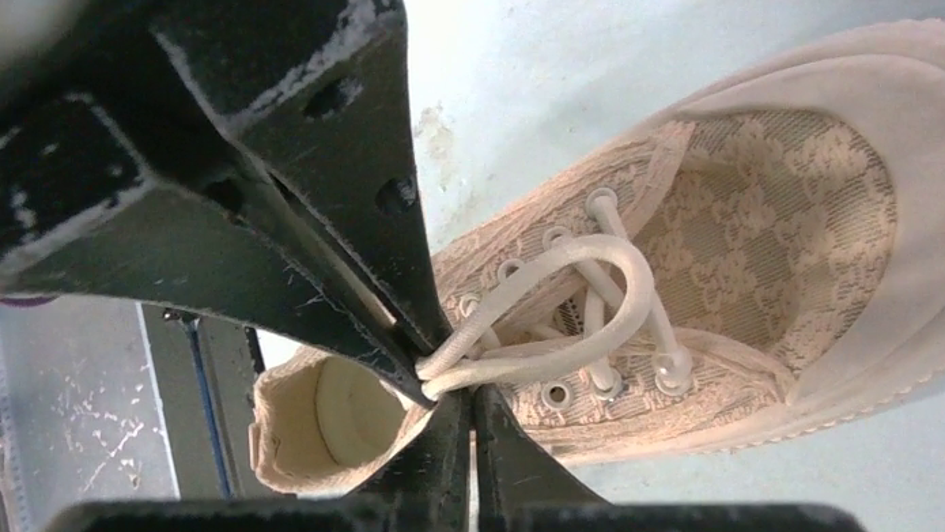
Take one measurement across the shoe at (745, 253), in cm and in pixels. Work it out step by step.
Real size: about 9.0 cm
Opposite edges: (677, 104), (824, 426)
Apparent size = sqrt((824 - 677)^2 + (426 - 104)^2) = 354 px
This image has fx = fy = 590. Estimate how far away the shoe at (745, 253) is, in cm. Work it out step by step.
Distance = focal length * real size / apparent size = 590 * 9.0 / 354 = 15.0 cm
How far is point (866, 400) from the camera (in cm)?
13.5
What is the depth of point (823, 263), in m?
0.14
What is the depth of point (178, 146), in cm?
6.7
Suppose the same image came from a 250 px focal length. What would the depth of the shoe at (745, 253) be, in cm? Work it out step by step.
Distance = focal length * real size / apparent size = 250 * 9.0 / 354 = 6.4 cm
